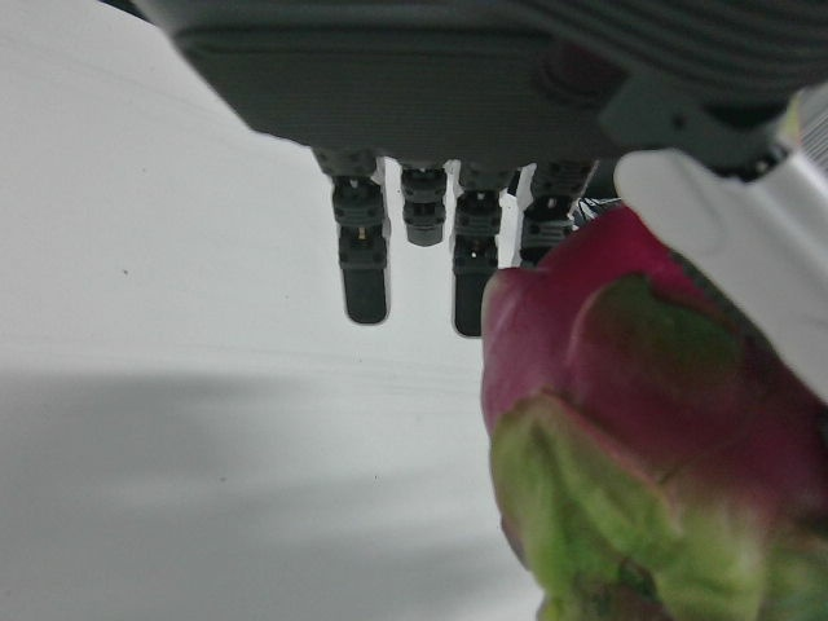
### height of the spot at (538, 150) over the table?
23.4 cm.

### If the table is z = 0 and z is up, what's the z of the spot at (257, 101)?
21.4 cm.

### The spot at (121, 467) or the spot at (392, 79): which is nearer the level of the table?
The spot at (121, 467).

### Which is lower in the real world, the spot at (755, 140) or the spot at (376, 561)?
The spot at (376, 561).

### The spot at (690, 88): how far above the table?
25.4 cm.

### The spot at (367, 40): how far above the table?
23.2 cm.

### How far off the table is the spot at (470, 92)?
23.5 cm.

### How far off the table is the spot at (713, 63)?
25.7 cm.

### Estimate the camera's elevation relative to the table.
25.2 cm.

